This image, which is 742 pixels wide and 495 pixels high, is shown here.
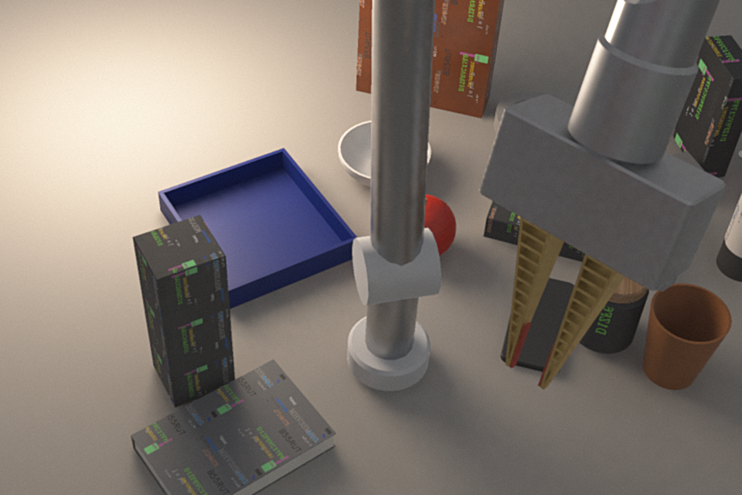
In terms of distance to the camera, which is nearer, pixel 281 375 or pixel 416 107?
pixel 416 107

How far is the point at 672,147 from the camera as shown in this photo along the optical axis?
1537mm

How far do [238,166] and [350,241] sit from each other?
0.658 ft

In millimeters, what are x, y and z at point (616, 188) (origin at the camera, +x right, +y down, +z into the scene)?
(148, -36, 645)

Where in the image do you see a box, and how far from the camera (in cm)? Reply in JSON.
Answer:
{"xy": [186, 308], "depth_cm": 108.3}

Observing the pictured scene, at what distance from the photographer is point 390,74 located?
0.965 meters

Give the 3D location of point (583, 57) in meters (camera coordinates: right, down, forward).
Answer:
(0.334, -0.298, 1.681)

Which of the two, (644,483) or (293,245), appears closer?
(644,483)

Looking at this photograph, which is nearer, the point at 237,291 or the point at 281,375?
the point at 281,375

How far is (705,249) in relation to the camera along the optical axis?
139.5cm

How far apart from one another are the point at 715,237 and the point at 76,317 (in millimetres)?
821

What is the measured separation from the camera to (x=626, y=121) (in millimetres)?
629

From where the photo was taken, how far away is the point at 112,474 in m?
1.121

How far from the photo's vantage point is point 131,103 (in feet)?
5.093

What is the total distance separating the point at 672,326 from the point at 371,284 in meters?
0.389

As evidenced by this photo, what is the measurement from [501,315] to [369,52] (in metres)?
0.464

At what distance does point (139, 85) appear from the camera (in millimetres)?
1582

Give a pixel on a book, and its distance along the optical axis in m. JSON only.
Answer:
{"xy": [235, 437], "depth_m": 1.131}

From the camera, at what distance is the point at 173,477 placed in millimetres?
1093
